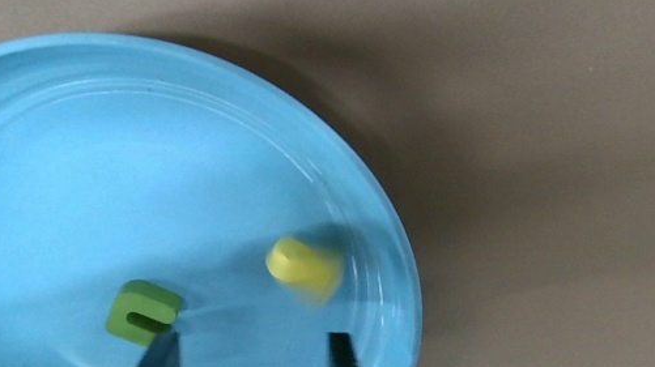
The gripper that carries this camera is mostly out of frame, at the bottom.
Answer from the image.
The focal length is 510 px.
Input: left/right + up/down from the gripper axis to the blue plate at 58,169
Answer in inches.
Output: left: 2.7, up: 2.4
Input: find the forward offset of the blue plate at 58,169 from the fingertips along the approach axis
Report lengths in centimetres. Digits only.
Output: 1.5
